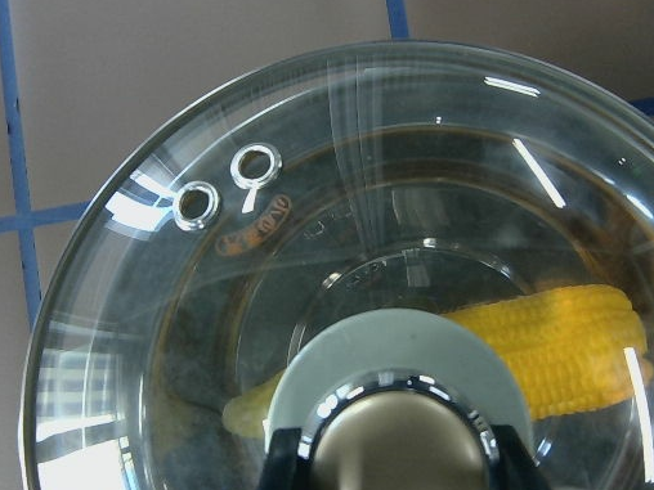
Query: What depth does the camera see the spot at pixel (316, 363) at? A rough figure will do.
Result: 16 centimeters
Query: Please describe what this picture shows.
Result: The picture shows a close view from above of a round transparent lid with a knob, through which a piece of yellow corn is visible inside a dark pan or pot.
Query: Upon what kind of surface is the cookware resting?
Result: It is resting on a brownish-grey surface marked with a grid of blue lines.
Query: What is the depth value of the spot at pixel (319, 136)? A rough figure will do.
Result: 22 centimeters
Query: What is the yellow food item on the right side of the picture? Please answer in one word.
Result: Corn
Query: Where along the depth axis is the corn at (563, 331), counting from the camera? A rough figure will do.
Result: 22 centimeters
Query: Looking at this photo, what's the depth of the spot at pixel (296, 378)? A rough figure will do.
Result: 16 centimeters
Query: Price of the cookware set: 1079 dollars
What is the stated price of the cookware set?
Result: The stated price of the cookware set is 1079 dollars.
